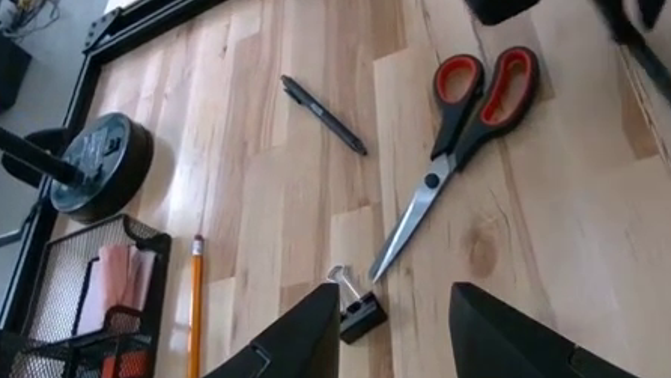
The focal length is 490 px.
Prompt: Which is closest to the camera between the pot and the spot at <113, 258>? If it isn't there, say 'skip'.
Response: skip

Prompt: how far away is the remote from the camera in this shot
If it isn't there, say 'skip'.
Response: skip

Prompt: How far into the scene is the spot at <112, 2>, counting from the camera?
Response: That's 790mm.

